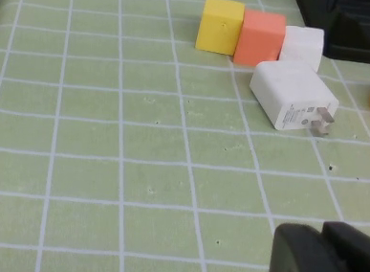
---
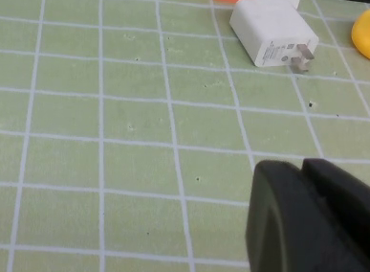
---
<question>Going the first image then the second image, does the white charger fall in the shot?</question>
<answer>no</answer>
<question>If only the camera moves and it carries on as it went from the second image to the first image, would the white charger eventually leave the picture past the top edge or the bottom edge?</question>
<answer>the bottom edge</answer>
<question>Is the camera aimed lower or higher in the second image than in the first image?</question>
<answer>lower</answer>
